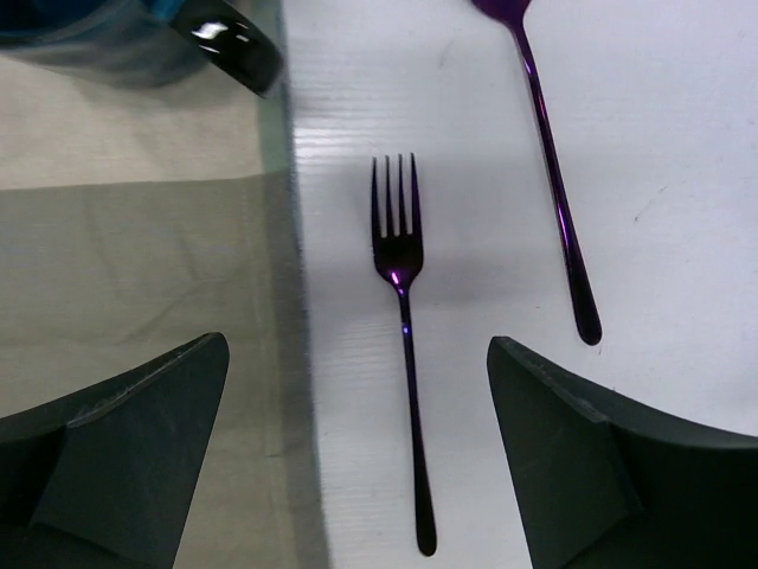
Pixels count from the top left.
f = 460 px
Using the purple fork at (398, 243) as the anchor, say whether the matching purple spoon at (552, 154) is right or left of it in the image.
Right.
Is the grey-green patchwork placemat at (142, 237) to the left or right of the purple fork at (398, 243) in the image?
Left.
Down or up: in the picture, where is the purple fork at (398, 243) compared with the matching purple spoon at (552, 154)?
Down.
